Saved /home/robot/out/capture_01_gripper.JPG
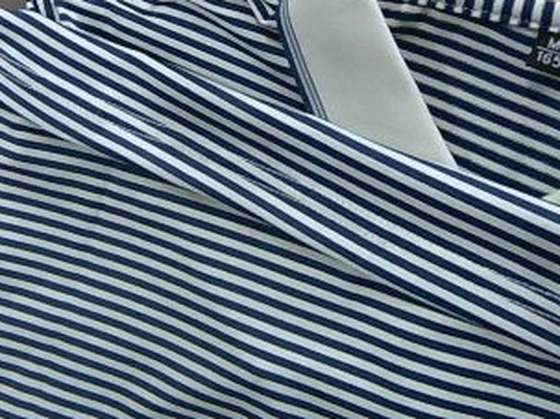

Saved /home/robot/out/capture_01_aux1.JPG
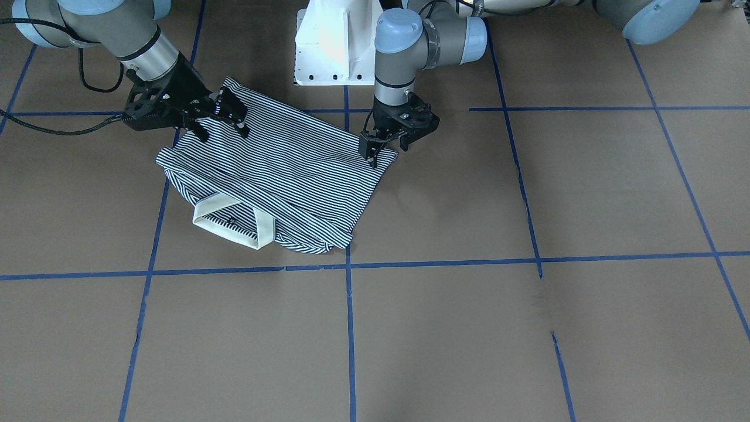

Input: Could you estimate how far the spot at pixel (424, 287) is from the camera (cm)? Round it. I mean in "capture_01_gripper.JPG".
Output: ~28 cm
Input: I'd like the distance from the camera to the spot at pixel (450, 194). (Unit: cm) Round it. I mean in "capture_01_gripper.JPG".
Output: ~28 cm
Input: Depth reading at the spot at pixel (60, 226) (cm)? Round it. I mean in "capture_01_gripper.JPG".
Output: ~35 cm
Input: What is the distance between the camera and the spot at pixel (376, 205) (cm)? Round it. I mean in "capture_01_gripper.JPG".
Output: ~29 cm
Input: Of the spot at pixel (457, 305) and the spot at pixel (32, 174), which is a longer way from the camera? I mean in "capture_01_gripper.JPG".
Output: the spot at pixel (32, 174)
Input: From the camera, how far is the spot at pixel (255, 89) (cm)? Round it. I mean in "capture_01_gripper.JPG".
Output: ~31 cm
